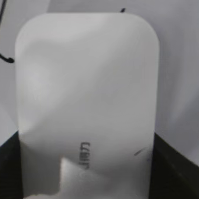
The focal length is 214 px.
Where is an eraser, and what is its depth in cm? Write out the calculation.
Position in the image: (86, 87)
Edges: (17, 111), (155, 111)
Apparent size = 155 - 17 = 138 px
True size ~ 6.1 cm
Depth = focal length * true size / apparent size = 214 * 6.1 / 138 = 9.5 cm
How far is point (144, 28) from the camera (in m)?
0.089
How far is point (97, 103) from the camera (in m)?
0.092
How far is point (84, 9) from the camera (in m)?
0.116
